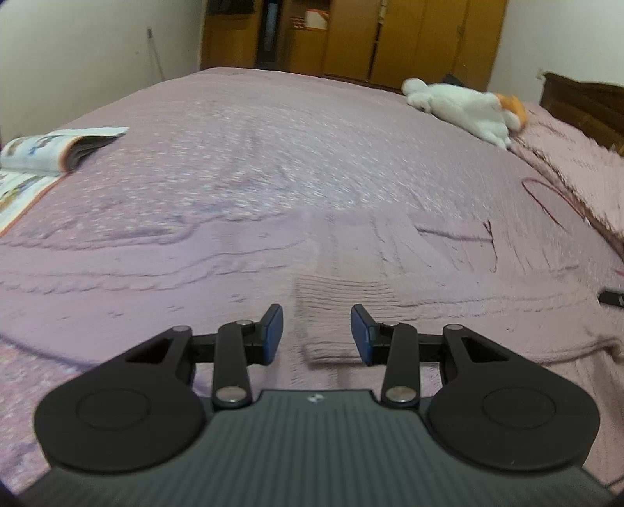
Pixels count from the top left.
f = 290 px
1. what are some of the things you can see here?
bed, pink knitwear, plush toy, magazine, wooden cupboard
2. Estimate, in the real 3D scene, the distance from the point seen at (339, 312) to the pink knitted cardigan seen at (390, 269). Measure in centimeters.
7.5 cm
3. Looking at this photo, what's the depth of the pink knitted cardigan seen at (390, 269) in centimeters?
26.3 cm
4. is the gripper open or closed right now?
the gripper is open, with a gap between its two fingers.
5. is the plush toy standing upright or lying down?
lying down
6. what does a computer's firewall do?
filters network traffic to block unwanted connections
